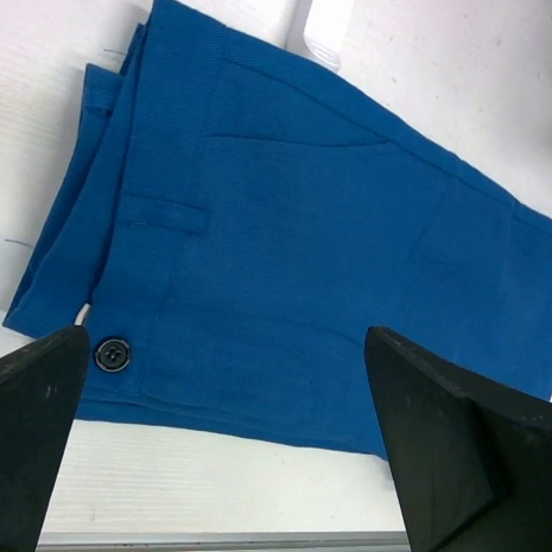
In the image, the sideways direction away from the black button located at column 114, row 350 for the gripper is right.
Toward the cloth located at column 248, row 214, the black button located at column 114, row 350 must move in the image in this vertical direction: up.
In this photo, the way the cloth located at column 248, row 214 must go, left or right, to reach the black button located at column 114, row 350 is left.
